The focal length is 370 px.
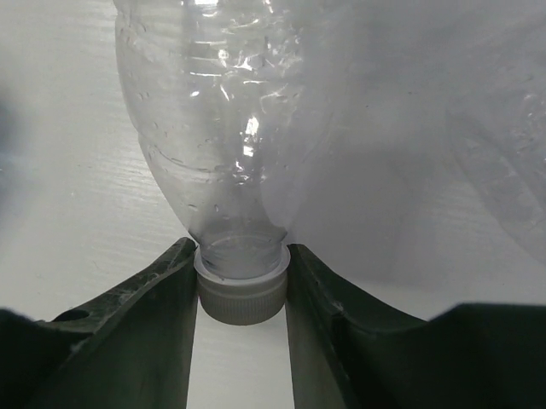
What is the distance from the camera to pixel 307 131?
135 mm

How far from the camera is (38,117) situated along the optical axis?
0.475 ft

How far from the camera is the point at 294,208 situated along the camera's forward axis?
0.149 m

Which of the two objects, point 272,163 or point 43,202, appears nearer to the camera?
point 272,163

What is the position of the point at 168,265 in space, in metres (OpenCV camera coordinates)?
(-0.032, 0.019, 0.112)

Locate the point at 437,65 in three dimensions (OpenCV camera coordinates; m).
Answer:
(0.055, -0.047, 0.126)

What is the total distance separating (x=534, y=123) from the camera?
131mm

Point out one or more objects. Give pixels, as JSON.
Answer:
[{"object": "crumpled clear bottle", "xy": [213, 128]}]

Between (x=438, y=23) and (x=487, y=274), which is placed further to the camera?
(x=487, y=274)

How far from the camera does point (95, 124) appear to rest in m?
0.144

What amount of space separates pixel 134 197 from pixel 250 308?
0.074 metres

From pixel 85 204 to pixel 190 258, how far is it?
0.228 feet

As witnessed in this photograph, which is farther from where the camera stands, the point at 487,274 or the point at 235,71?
the point at 487,274

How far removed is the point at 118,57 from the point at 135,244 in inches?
3.16

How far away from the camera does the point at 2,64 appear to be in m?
0.137

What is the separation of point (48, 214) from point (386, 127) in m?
0.151

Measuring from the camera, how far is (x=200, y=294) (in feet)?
0.402

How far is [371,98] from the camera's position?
0.433 feet
